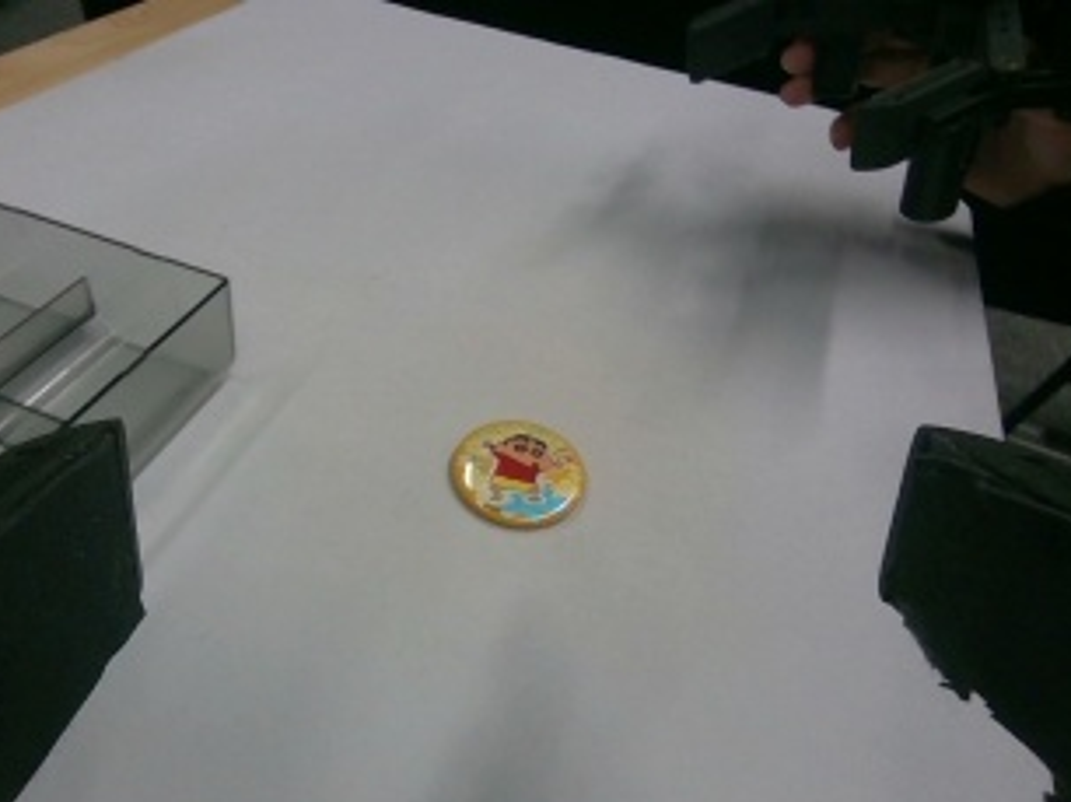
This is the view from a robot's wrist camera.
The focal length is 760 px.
- Do you know how wide the round badge is?
1. 2.0 cm
2. 4.3 cm
3. 2.9 cm
4. 6.3 cm
- 2. 4.3 cm
